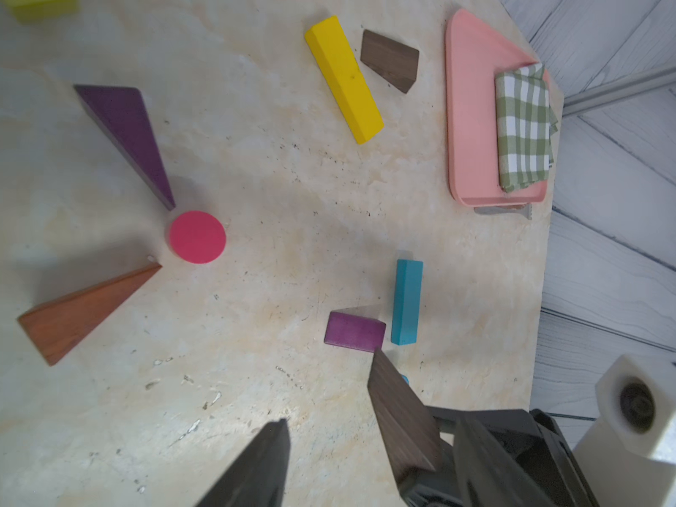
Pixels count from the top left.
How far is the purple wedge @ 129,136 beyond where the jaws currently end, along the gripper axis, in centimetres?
10.0 centimetres

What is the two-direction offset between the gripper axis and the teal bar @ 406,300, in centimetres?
4.8 centimetres right; 8.6 centimetres down

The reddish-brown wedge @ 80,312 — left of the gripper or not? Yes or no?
yes

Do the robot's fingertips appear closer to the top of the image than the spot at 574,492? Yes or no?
yes

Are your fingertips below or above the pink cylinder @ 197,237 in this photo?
below

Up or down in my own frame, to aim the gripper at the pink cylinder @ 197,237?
up

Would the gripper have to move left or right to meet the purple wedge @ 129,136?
left

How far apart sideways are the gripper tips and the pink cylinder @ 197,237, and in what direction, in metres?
0.100 metres left

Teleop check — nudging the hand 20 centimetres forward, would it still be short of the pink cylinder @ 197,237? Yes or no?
no

